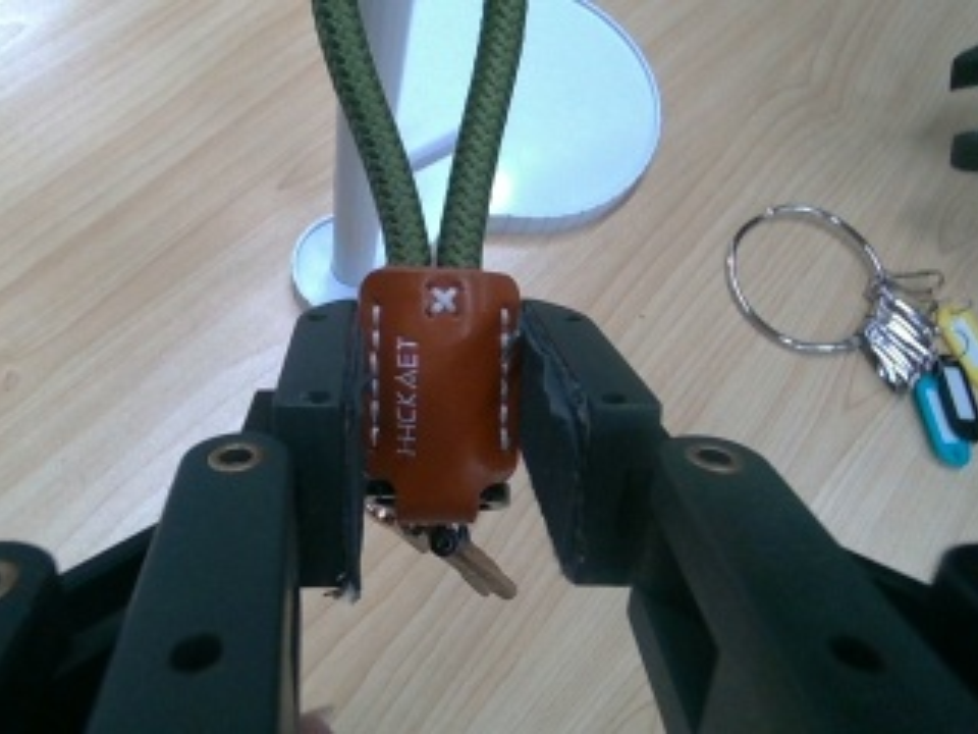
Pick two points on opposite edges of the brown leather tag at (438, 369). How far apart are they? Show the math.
Physical span ≈ 3.8 cm
Endpoints: (438, 270), (438, 521)
Span in pixels = 521 - 270 = 251 px
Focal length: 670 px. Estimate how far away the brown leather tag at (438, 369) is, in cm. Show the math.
Distance from the camera = focal length · physical span / span in pixels = 670 · 3.8 / 251 = 10.1 cm
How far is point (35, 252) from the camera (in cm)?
31.3
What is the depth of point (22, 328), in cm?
30.1
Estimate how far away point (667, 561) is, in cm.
7.6
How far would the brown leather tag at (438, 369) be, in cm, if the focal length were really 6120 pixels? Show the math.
Distance from the camera = focal length · physical span / span in pixels = 6120 · 3.8 / 251 = 92.7 cm
